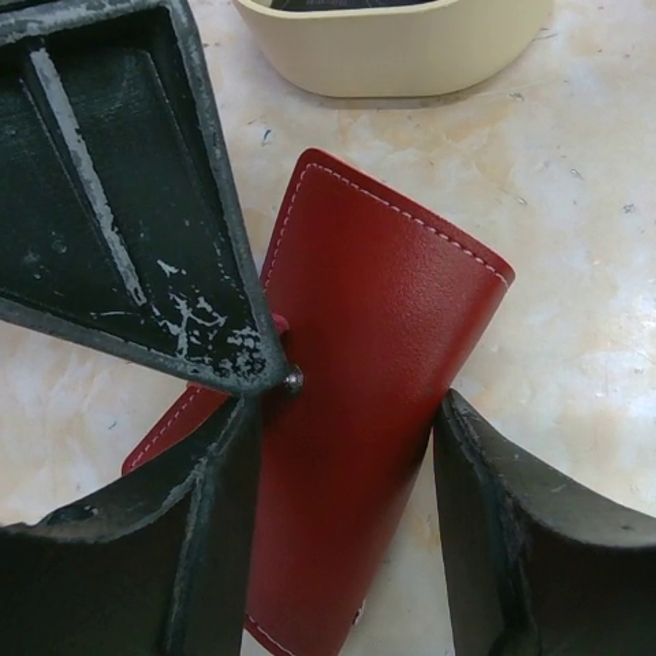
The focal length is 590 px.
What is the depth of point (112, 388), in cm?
19.5
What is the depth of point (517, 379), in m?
0.16
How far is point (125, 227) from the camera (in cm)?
10.2
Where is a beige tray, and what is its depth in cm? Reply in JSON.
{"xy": [429, 48], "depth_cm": 16.3}
